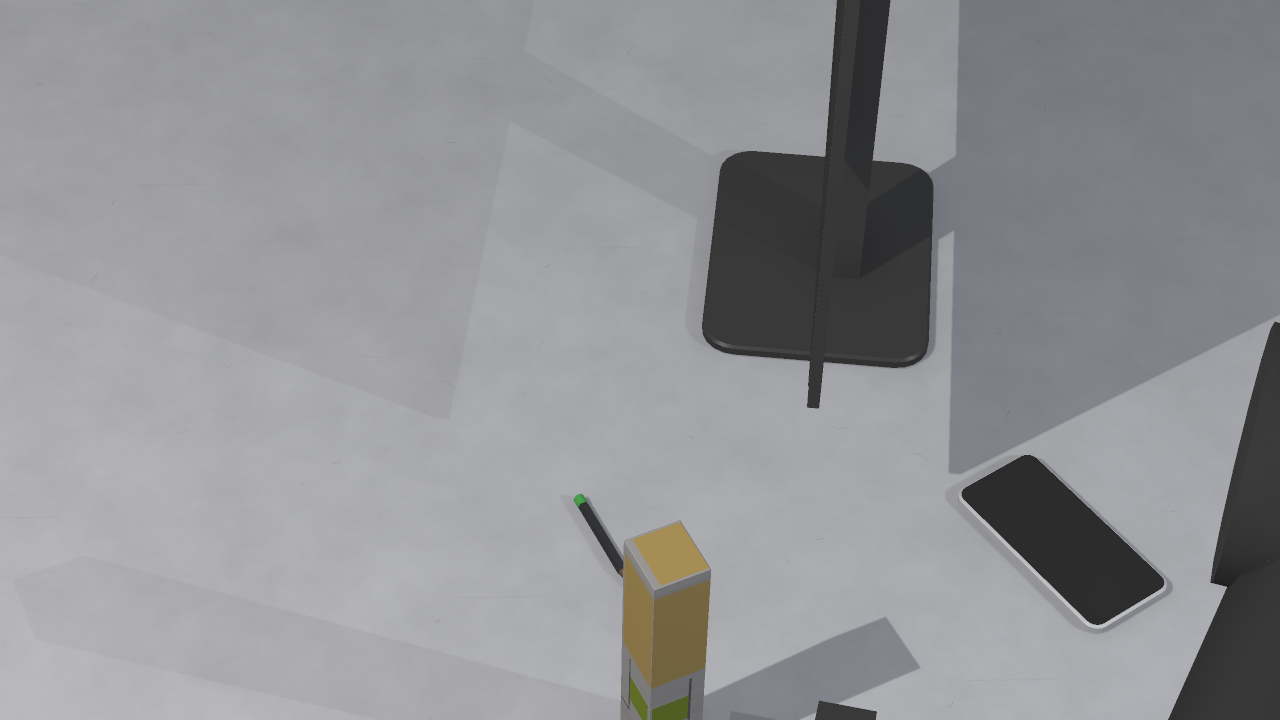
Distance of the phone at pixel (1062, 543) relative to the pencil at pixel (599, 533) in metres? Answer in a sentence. The distance of the pencil at pixel (599, 533) from the phone at pixel (1062, 543) is about 0.32 m.
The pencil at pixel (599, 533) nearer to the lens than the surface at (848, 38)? nope
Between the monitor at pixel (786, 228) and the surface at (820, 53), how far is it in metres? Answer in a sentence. A straight line from the surface at (820, 53) to the monitor at pixel (786, 228) would be 0.23 m long.
